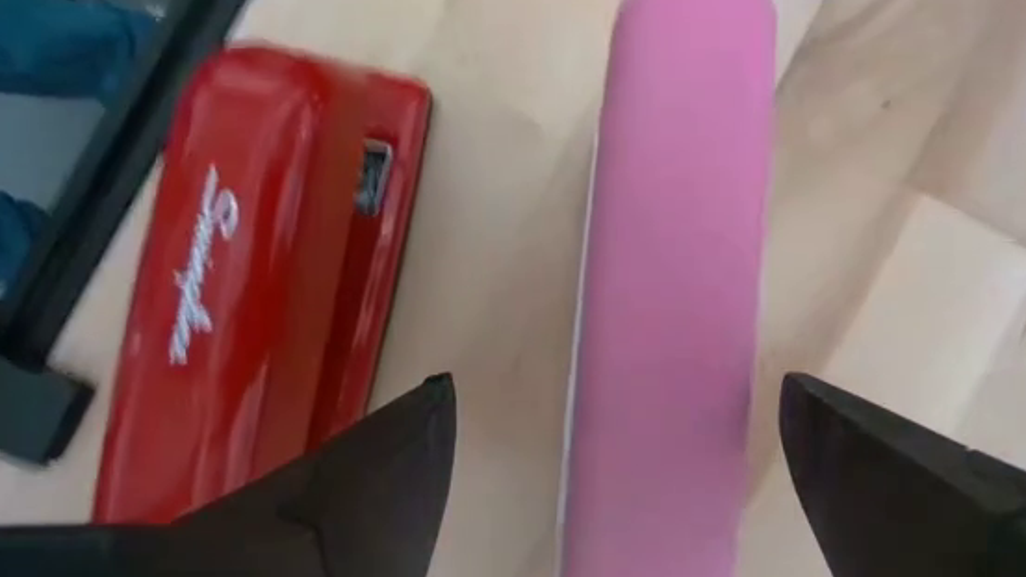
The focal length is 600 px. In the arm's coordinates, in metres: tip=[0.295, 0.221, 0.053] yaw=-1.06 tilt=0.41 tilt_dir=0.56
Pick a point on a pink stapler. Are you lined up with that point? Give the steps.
Pink stapler: pixel (674, 277)
Where the gripper would land: (625, 399)
Offset right in the picture ≈ 0.006 m
Offset up in the picture ≈ 0.022 m
Picture right, in the arm's axes = (cos(yaw), sin(yaw)) = (cos(-1.06), sin(-1.06)) = (0.489, -0.872)
Picture up, in the arm's axes = (-sin(yaw), cos(yaw)) = (0.872, 0.489)
Move = offset right × picture right + offset up × picture up = 0.006 × (0.489, -0.872) + 0.022 × (0.872, 0.489) = (0.022, 0.006) m
Goal = tip + move = (0.295, 0.221) + (0.022, 0.006) = (0.317, 0.227) m
Length of the move = √(0.022² + 0.006²) = 0.023 m
Lined up (within 0.02 m)? 0.023 ≥ 0.02, so no
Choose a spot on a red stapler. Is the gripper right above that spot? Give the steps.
Red stapler: pixel (256, 312)
Where the gripper would land: (625, 399)
Offset right in the picture ≈ -0.070 m
Offset up in the picture ≈ 0.015 m
Picture right, in the arm's axes = (cos(yaw), sin(yaw)) = (cos(-1.06), sin(-1.06)) = (0.489, -0.872)
Picture up, in the arm's axes = (-sin(yaw), cos(yaw)) = (0.872, 0.489)
Move = offset right × picture right + offset up × picture up = -0.070 × (0.489, -0.872) + 0.015 × (0.872, 0.489) = (-0.021, 0.068) m
Goal = tip + move = (0.295, 0.221) + (-0.021, 0.068) = (0.274, 0.289) m
Length of the move = √((-0.021)² + 0.068²) = 0.071 m
Lined up (within 0.02 m)? 0.071 ≥ 0.02, so no
